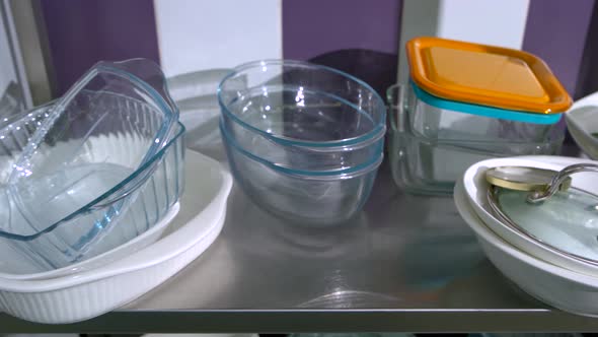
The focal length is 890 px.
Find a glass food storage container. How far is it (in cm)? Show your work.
Position in the image: (470, 111)
Endpoints: (391, 135), (559, 82)
Apparent size = sqrt((559 - 391)^2 + (135 - 82)^2) = 176 px
True size: about 21.4 cm
Depth = focal length * true size / apparent size = 890 * 21.4 / 176 = 108.2 cm
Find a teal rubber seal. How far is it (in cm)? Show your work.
Position in the image: (484, 109)
Endpoints: (416, 94), (555, 123)
Apparent size = sqrt((555 - 416)^2 + (123 - 94)^2) = 142 px
True size: about 16.2 cm
Depth = focal length * true size / apparent size = 890 * 16.2 / 142 = 101.5 cm
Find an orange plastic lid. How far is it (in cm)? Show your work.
Position in the image: (486, 76)
Endpoints: (408, 56), (569, 96)
Apparent size = sqrt((569 - 408)^2 + (96 - 56)^2) = 166 px
True size: about 19.7 cm
Depth = focal length * true size / apparent size = 890 * 19.7 / 166 = 105.6 cm
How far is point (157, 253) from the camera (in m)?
0.917
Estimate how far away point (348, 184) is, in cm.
100.4
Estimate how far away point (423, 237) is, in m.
1.048
